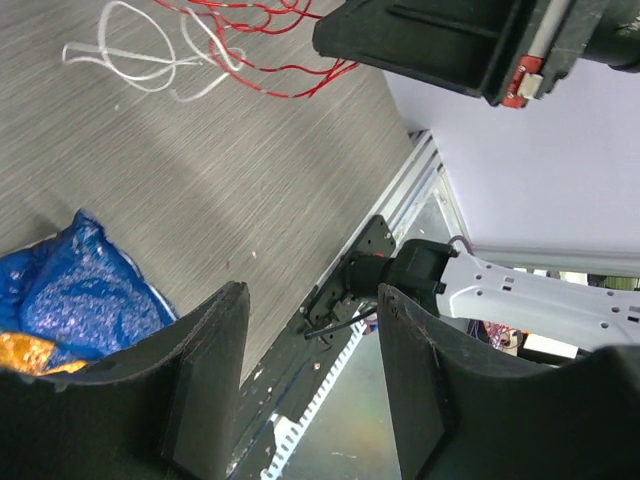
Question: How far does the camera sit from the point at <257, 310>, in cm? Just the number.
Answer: 44.3

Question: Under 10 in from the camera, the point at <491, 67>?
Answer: Yes.

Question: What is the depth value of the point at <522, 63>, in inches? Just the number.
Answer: 5.8

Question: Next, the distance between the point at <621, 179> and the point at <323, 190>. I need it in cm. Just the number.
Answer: 44.7

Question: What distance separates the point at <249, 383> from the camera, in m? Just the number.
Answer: 0.439

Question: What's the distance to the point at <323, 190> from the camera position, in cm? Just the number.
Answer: 51.1

